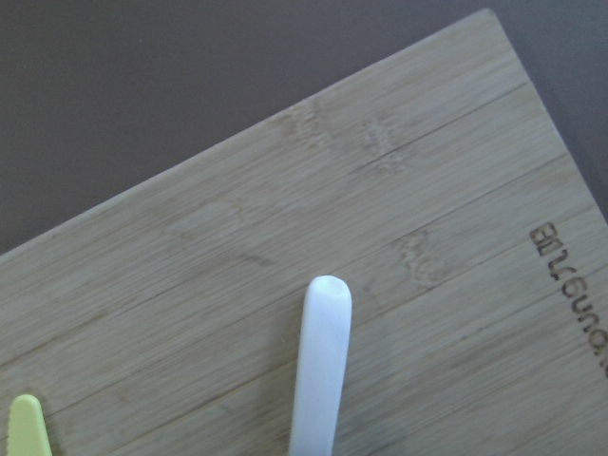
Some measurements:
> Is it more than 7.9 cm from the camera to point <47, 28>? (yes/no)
Yes.
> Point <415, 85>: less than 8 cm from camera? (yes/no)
No.
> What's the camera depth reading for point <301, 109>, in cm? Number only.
17.7
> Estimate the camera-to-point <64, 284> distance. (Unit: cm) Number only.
17.5
